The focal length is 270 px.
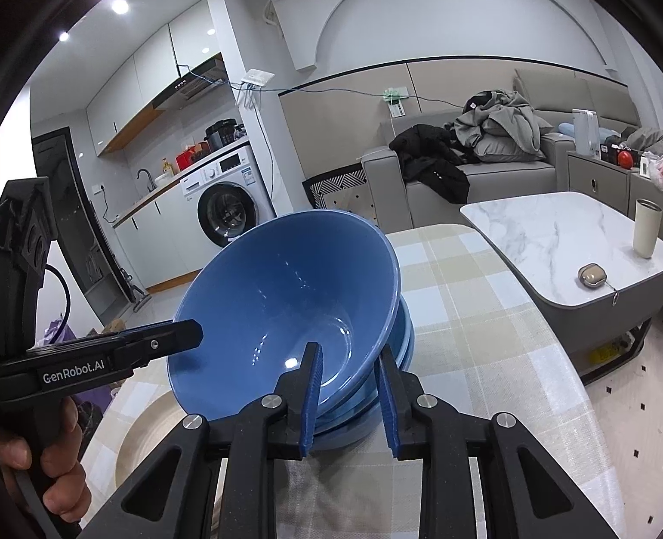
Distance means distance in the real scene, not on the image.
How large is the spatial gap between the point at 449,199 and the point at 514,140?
0.691 meters

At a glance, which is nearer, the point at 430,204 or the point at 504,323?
the point at 504,323

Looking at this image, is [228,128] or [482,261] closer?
[482,261]

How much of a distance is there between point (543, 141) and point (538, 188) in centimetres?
38.6

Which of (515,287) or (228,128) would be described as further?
(228,128)

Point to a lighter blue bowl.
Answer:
(403,329)

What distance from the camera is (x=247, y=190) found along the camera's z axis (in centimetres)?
179.5

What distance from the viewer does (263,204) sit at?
1850 mm

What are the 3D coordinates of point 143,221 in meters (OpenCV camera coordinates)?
(-1.925, -0.519, 2.172)

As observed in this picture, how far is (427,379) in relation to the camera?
9.92 inches

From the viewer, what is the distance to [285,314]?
247 mm

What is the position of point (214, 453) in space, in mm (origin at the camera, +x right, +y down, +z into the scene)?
(-37, 56, 61)

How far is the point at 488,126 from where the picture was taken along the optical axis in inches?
53.37

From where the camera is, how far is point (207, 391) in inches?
7.09

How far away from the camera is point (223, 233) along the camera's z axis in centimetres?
197.2

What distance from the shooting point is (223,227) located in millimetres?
2005

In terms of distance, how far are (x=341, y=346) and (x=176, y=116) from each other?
312.1cm

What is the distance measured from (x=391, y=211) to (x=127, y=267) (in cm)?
292.4
